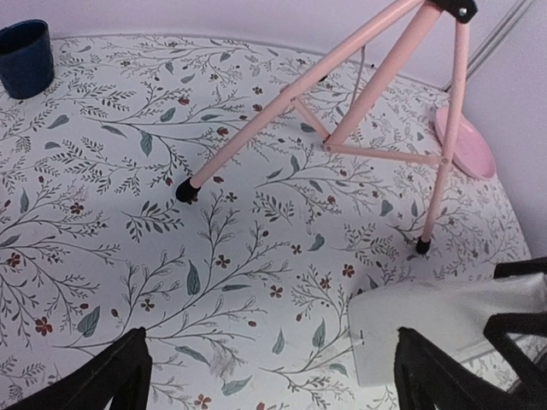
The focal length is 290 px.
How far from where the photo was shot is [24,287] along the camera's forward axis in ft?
0.673

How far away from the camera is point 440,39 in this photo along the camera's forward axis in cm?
56.5

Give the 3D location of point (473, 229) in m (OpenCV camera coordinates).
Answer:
(0.369, 0.051, 0.444)

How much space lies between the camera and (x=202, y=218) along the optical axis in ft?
0.995

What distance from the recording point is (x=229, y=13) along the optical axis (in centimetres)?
45.6

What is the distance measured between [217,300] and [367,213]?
22.5cm

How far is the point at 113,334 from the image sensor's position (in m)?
0.220

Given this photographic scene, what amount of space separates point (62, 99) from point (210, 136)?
223 millimetres

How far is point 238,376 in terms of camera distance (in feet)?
0.777

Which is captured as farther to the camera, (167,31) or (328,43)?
(328,43)

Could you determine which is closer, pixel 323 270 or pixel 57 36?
pixel 323 270

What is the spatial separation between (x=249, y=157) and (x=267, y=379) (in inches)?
10.02

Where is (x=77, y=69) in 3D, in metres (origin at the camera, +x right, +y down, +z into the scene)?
(-0.295, -0.201, 0.345)

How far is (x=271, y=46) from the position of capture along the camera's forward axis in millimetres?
515

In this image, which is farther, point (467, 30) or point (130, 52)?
point (130, 52)

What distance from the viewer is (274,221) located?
328mm

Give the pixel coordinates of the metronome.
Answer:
(427, 329)

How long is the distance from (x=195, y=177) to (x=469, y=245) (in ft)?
1.481
